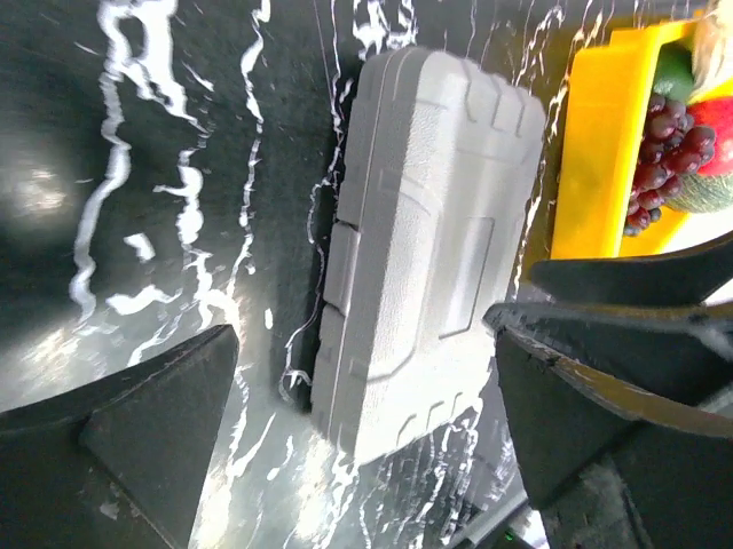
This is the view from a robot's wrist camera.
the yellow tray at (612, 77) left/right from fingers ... 0.183 meters right
